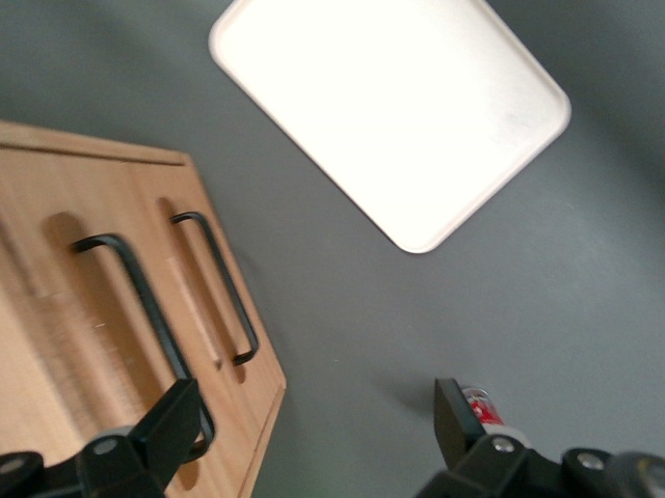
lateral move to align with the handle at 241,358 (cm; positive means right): -9.3
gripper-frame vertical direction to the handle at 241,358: down
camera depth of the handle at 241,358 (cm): 42.3
